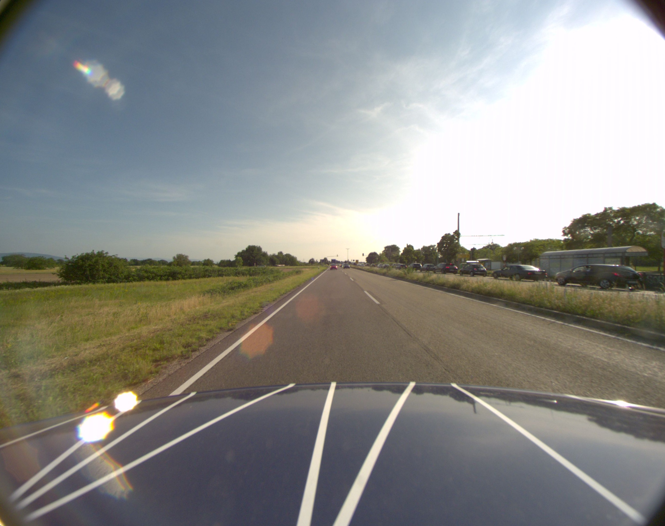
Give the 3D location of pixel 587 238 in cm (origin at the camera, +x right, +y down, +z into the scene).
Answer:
(3684, -386, 3393)

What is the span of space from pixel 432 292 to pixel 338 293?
194 inches

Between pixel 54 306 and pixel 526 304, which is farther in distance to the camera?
pixel 54 306

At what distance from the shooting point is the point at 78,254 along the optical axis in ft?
95.6

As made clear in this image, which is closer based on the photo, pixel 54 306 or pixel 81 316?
pixel 81 316

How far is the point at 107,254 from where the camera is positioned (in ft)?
96.7

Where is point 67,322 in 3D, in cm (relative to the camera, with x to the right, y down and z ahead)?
(-1165, 248, 1023)

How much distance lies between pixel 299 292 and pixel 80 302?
13.5 metres

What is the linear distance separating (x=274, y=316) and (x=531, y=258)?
7696 centimetres

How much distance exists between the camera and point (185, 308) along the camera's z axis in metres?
10.7

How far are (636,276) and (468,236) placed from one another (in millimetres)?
35239

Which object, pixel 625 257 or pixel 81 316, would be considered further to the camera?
pixel 625 257

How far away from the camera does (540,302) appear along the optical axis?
686 centimetres

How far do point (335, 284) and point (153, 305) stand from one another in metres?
12.0

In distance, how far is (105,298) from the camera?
1614 centimetres

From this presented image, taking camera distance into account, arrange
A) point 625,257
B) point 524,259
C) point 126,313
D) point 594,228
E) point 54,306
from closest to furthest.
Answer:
1. point 126,313
2. point 54,306
3. point 625,257
4. point 594,228
5. point 524,259

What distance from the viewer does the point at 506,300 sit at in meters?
7.91

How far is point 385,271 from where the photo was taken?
95.8 feet

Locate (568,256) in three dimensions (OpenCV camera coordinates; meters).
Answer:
(22.79, -0.84, 22.70)

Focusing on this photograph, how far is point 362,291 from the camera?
1376 cm

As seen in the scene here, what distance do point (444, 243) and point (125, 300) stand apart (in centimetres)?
4272

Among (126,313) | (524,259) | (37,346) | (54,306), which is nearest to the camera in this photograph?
(37,346)

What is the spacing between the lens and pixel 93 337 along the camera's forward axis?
23.4ft
